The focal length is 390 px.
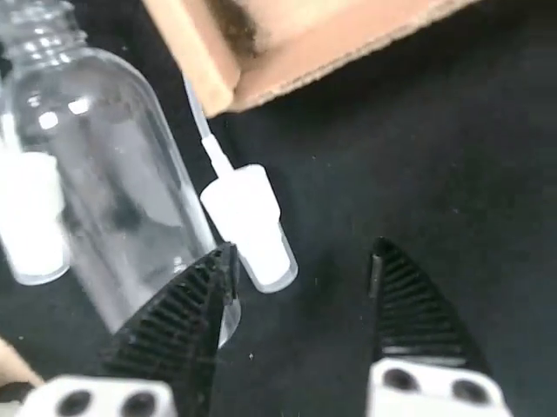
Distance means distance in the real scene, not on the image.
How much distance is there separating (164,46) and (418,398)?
0.117 m

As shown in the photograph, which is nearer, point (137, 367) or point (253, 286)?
point (137, 367)

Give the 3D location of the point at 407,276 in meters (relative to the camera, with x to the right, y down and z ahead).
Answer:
(0.036, 0.020, 0.107)

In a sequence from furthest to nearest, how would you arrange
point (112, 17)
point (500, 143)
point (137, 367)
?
1. point (500, 143)
2. point (112, 17)
3. point (137, 367)

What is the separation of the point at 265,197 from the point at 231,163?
1.8cm

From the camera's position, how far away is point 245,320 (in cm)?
16.8

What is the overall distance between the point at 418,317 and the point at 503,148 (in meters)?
0.089

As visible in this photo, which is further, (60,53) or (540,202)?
(540,202)

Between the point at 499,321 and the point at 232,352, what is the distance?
0.123m

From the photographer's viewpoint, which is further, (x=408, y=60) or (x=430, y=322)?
(x=408, y=60)

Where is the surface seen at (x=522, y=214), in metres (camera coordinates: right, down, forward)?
(0.101, 0.004, 0.161)

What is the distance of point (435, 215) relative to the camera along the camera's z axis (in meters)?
0.157

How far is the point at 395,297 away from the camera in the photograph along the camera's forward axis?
10.1cm

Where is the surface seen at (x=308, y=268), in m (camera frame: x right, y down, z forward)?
(0.014, 0.027, 0.161)

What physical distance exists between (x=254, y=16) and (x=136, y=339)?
0.097 metres

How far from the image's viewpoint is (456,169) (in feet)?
0.494

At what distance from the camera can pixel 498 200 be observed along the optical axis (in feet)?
0.516

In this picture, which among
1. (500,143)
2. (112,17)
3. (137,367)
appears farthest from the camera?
(500,143)

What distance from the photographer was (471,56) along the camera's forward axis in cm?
13.5

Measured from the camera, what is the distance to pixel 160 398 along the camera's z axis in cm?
7.5

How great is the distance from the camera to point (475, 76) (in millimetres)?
138

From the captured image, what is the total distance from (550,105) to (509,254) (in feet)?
0.203

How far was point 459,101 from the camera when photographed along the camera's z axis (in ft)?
0.461
